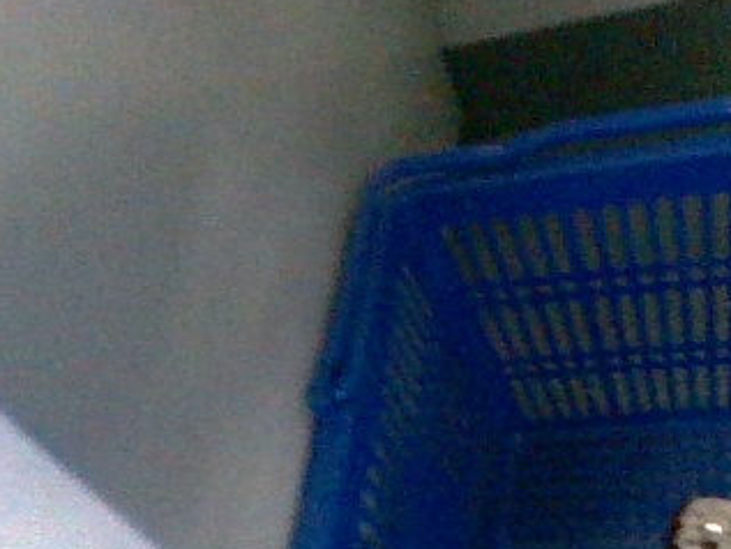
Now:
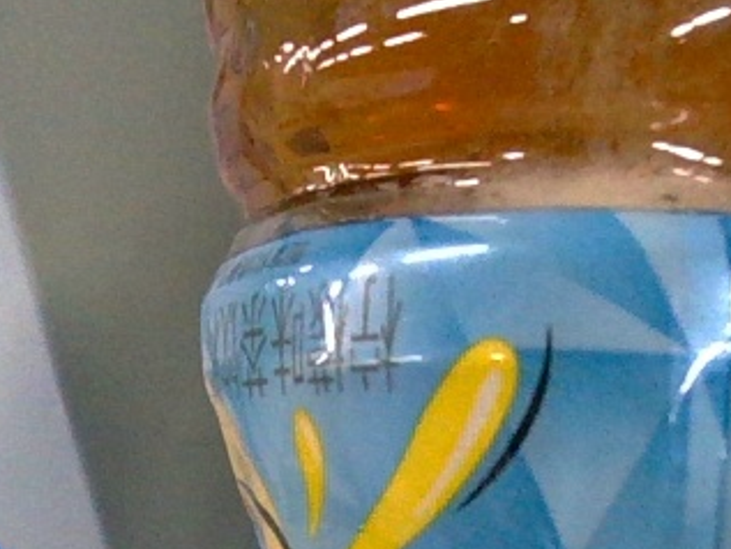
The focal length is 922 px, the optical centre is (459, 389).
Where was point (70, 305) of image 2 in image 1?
out of view
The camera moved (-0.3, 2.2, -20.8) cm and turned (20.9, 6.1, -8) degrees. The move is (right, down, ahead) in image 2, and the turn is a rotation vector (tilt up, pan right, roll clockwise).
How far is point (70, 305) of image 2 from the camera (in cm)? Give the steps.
Match in image 1: out of view, so can't triangulate
Depth by eye: about 37.2 cm
